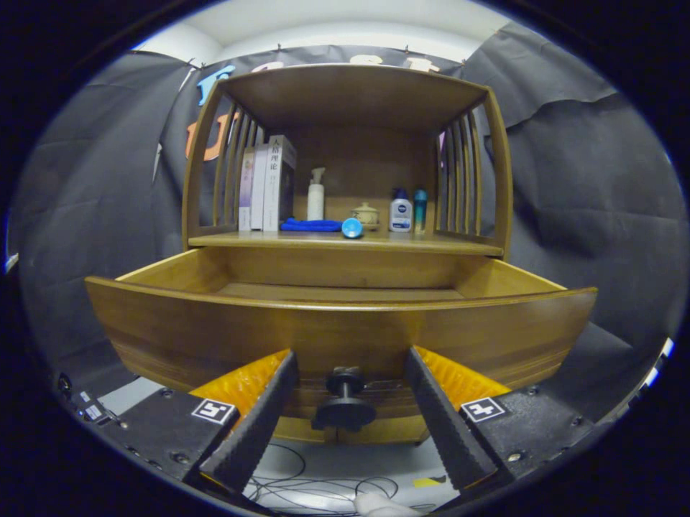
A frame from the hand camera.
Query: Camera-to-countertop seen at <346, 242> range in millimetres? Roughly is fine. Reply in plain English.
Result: Looks like 333 mm.
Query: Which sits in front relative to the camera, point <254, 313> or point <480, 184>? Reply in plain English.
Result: The closer one is point <254, 313>.
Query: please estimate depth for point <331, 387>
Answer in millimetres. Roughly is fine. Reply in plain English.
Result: Point <331, 387> sits about 128 mm away.
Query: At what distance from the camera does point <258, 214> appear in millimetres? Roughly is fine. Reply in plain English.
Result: Looks like 525 mm.
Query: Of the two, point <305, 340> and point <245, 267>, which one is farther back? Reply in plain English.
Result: Point <245, 267> lies farther out.
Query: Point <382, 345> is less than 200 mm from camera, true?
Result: Yep.
